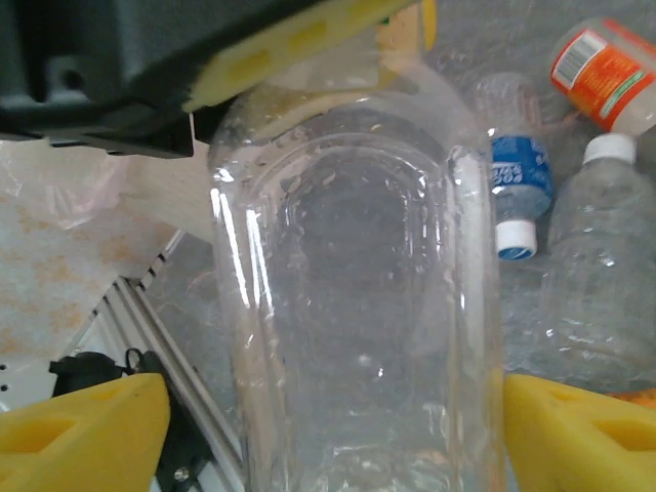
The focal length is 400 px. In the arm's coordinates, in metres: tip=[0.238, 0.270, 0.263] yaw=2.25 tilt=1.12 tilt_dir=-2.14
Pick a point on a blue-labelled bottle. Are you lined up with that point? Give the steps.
Blue-labelled bottle: at (506, 105)
Going straight down, the gripper lands at: (535, 461)
Offset right in the image: about 0.057 m (as if seen from straight overhead; perspective puts the point's pixel left of the landing spot)
Offset up in the image: about 0.250 m
Image right, in the arm's axes = (cos(yaw), sin(yaw)) = (cos(2.25), sin(2.25)) = (-0.628, 0.778)
Image up, in the arm's axes = (-sin(yaw), cos(yaw)) = (-0.778, -0.628)
Move = offset right * image right + offset up * image up = 0.057 * (-0.628, 0.778) + 0.250 * (-0.778, -0.628) = (-0.230, -0.113) m
Goal = tip + move = (0.238, 0.270) + (-0.230, -0.113) = (0.008, 0.157) m
Distance to move = sqrt((-0.230)^2 + (-0.113)^2) = 0.256 m
Lined up (within 0.02 m)? 0.256 >= 0.02, so no
